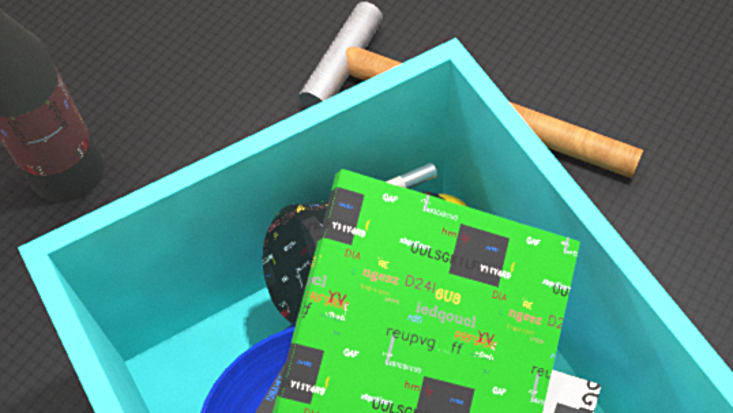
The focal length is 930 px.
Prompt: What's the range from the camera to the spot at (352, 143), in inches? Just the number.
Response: 24.6

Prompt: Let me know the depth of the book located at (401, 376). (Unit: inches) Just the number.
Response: 19.3

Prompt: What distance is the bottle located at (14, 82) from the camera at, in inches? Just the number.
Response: 25.5

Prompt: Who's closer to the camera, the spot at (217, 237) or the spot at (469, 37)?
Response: spot at (217, 237)

